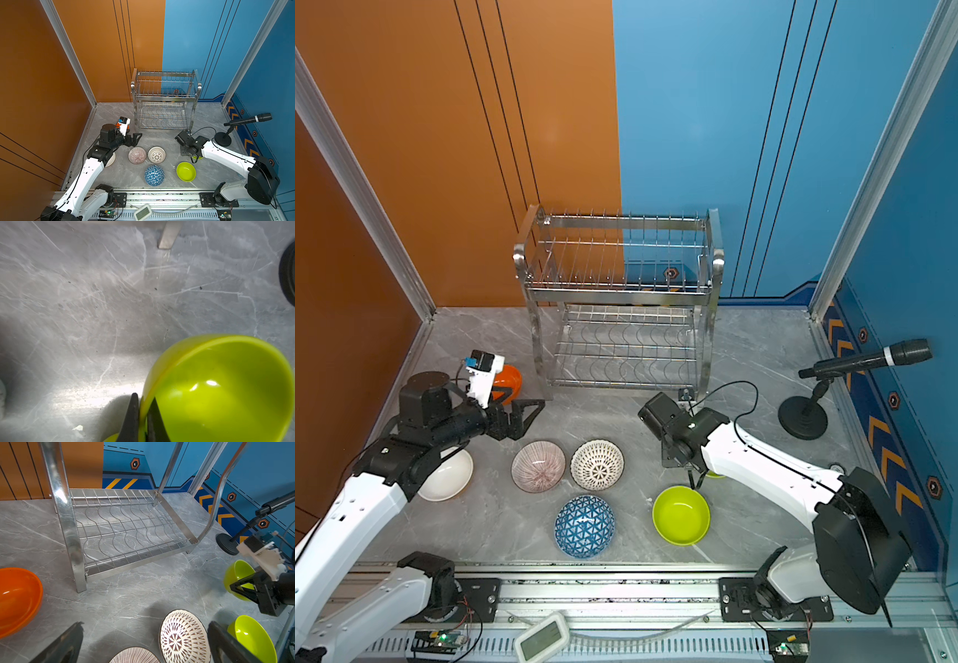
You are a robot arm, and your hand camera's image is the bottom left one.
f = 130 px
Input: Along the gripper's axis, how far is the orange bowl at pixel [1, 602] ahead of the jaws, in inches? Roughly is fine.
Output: 4 inches
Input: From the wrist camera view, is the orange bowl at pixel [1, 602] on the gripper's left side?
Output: yes
